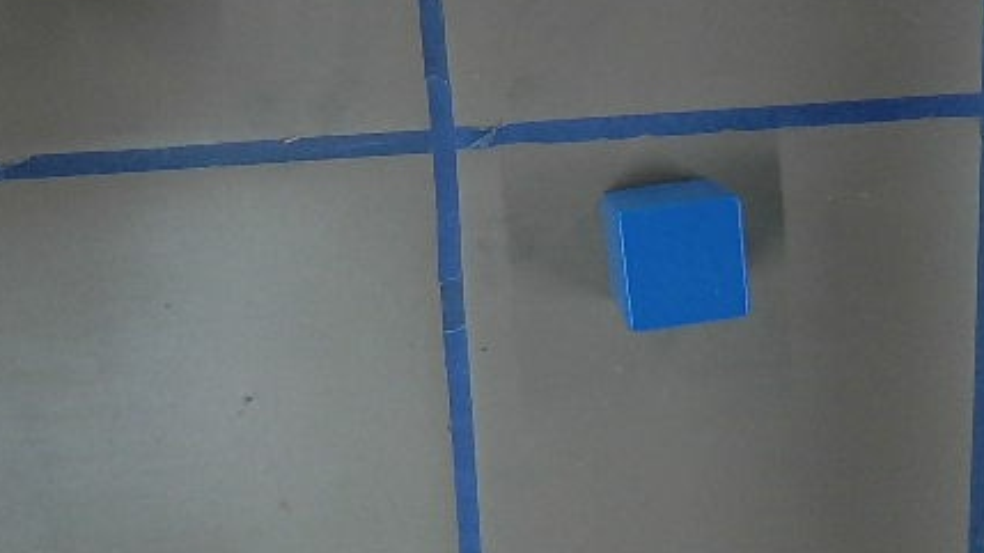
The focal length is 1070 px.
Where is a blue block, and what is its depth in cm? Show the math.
Position in the image: (677, 237)
Edge pixels: (611, 263), (743, 245)
Apparent size = sqrt((743 - 611)^2 + (263 - 245)^2) = 133 px
True size ≈ 5.1 cm
Depth = focal length * true size / apparent size = 1070 * 5.1 / 133 = 41.0 cm
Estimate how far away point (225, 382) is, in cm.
46.9
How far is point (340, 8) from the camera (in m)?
0.440
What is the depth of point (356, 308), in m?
0.464
